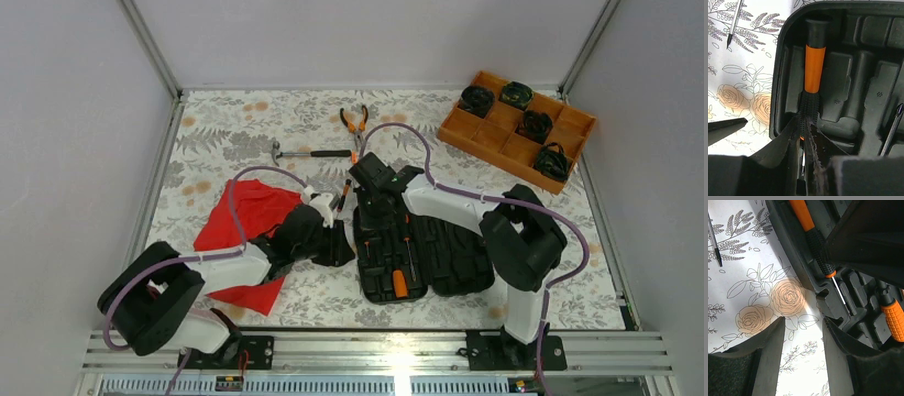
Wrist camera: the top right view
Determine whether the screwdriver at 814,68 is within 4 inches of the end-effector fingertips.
yes
